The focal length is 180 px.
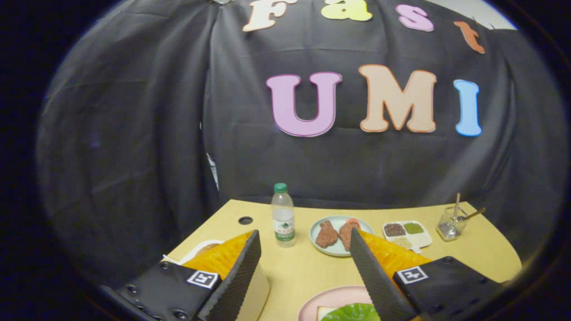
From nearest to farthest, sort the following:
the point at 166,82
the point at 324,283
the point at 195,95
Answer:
the point at 324,283 < the point at 166,82 < the point at 195,95

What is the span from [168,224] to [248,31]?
1.14 m

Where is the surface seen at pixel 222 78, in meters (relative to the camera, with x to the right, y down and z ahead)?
(-0.322, -0.462, 0.783)

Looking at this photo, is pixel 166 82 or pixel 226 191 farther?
pixel 226 191

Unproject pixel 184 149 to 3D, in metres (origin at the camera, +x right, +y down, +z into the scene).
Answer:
(-0.466, -0.055, 0.748)

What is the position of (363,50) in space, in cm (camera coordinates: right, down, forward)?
(32.3, -55.8, 60.4)

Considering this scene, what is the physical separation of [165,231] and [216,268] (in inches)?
31.13

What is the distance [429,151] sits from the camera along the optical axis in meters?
0.64

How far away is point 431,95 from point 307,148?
2.141ft

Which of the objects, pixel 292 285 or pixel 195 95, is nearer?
pixel 292 285

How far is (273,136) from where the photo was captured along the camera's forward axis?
82.4 cm

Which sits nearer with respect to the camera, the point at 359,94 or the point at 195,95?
the point at 359,94

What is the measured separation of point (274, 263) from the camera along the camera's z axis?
42.0 cm

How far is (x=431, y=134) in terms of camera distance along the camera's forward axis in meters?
0.62

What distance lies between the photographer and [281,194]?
0.45m

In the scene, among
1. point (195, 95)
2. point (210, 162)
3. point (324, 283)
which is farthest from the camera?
point (210, 162)

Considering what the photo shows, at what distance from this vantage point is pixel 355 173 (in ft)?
2.52

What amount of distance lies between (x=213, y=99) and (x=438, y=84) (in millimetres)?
1076

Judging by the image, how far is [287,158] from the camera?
83.7 cm

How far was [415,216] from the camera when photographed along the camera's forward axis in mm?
561

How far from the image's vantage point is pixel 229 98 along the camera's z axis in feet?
2.66

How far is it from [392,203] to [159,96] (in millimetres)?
1228

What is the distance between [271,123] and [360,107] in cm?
39.9
